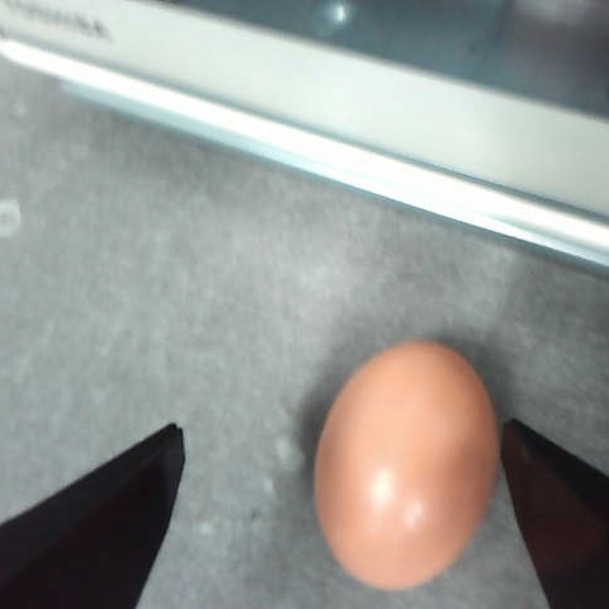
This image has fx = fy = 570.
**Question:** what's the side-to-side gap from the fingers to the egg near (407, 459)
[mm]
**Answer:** right by 14 millimeters

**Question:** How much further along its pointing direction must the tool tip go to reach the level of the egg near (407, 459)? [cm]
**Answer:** about 0.6 centimeters

